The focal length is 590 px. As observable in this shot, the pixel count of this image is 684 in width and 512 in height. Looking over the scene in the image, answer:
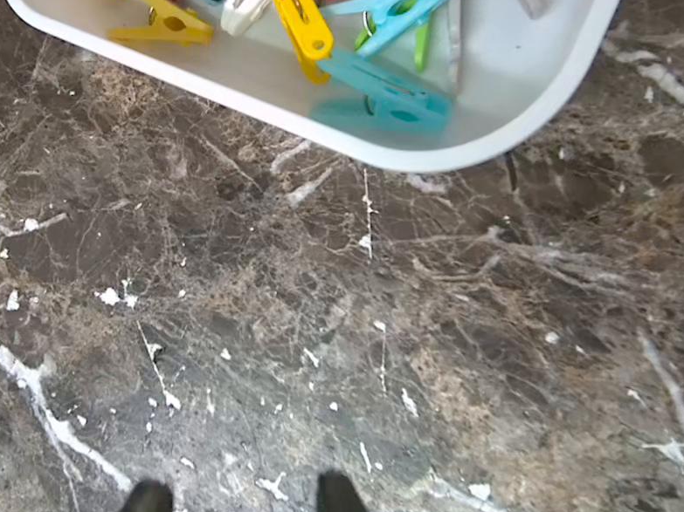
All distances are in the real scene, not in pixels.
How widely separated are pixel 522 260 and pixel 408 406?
68mm

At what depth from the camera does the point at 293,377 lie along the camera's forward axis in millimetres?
255

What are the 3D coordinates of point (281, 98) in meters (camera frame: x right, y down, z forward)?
(-0.028, -0.065, 0.253)

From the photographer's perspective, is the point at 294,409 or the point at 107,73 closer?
the point at 294,409

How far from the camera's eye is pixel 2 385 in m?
0.293

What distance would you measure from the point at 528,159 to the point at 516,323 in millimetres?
57

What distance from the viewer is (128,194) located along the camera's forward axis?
277mm

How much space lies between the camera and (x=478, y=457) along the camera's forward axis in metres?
0.239

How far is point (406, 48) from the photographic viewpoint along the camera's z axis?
0.795 feet

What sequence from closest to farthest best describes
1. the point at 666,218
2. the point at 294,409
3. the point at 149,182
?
1. the point at 666,218
2. the point at 294,409
3. the point at 149,182

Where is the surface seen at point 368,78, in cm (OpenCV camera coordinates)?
(0.9, -6.5, 22.6)

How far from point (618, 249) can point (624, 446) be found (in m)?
0.062

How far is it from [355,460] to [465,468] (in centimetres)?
4.1

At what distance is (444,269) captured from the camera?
0.242 metres

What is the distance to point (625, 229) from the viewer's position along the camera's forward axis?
0.228m

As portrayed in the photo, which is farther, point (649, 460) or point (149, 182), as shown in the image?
point (149, 182)

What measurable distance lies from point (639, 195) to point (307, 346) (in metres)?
0.133

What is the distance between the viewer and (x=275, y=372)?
0.844 feet

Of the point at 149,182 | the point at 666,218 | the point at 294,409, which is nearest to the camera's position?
the point at 666,218

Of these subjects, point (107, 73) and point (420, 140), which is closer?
point (420, 140)

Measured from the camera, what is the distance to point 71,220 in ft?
0.936

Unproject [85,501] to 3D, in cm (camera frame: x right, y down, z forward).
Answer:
(-12.4, 10.8, 27.9)

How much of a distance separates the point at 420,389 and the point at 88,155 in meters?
0.190
